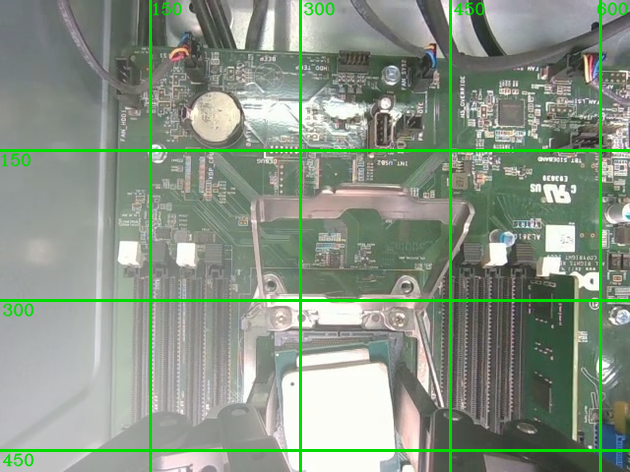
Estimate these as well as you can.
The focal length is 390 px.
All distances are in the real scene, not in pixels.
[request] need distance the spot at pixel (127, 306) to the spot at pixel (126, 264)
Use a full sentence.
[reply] The vector from the spot at pixel (127, 306) to the spot at pixel (126, 264) has a length of 2.3 cm.
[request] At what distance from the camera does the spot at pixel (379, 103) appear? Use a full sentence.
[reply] In camera coordinates, the spot at pixel (379, 103) has a depth of 14.9 cm.
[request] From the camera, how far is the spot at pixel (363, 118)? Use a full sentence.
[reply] From the viewpoint of this photo, the spot at pixel (363, 118) is 16.0 cm away.
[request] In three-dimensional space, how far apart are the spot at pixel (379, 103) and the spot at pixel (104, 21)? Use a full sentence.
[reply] Measured point to point, the spot at pixel (379, 103) and the spot at pixel (104, 21) are 10.9 cm apart.
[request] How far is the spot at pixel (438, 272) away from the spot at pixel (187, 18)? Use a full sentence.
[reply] As the crow flies, the spot at pixel (438, 272) to the spot at pixel (187, 18) is 15.7 cm.
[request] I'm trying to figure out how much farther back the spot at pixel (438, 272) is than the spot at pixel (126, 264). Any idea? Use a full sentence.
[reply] In this image, the spot at pixel (438, 272) is behind the spot at pixel (126, 264) by roughly 2.3 cm.
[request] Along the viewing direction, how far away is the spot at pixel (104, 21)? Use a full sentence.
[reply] Relative to the camera, the spot at pixel (104, 21) sits at a depth of 14.6 cm.
